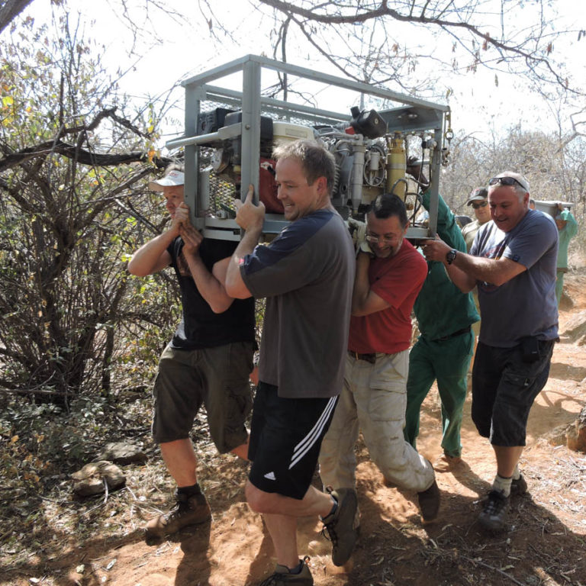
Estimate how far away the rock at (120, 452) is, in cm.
406.2
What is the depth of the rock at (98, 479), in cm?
367.6
